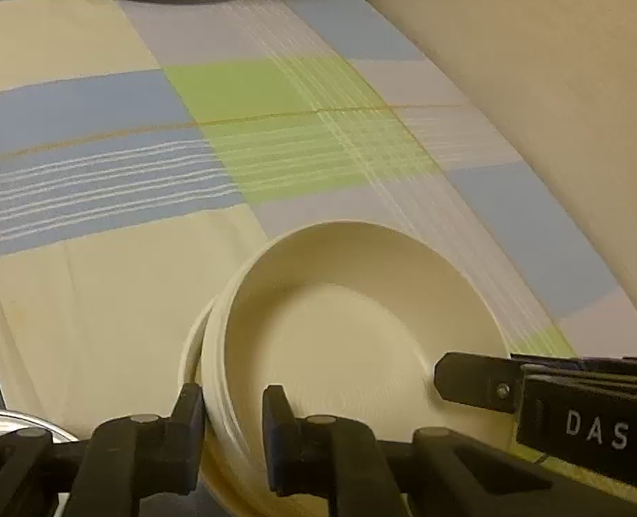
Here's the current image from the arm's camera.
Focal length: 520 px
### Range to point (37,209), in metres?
~0.261 metres

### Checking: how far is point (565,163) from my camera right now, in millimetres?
~438 millimetres

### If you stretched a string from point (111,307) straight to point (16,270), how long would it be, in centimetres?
~5.6 centimetres

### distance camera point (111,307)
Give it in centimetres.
~24.6 centimetres

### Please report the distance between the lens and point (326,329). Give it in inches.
~7.7 inches

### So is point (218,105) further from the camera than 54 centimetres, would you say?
nope

